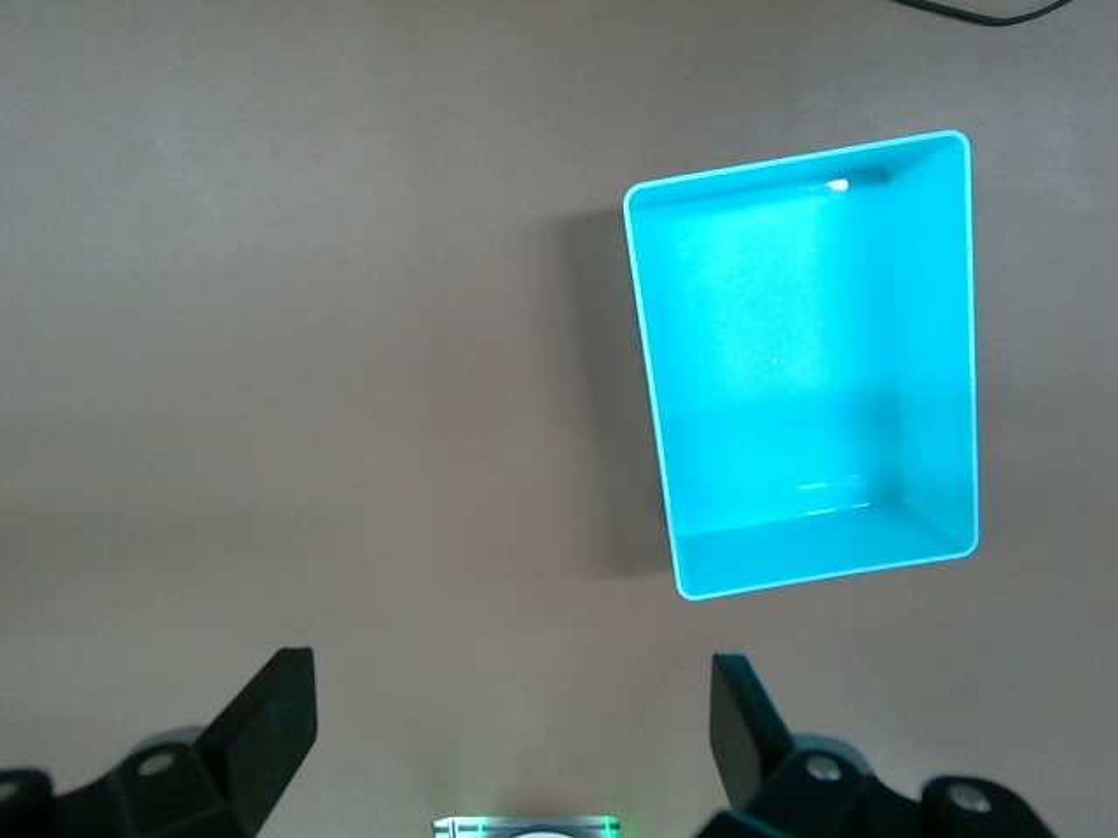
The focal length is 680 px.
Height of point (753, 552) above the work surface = 5.5 cm
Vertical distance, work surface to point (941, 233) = 8.3 cm
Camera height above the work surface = 59.3 cm
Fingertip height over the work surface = 44.7 cm
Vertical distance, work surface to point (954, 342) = 9.8 cm
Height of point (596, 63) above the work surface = 0.0 cm
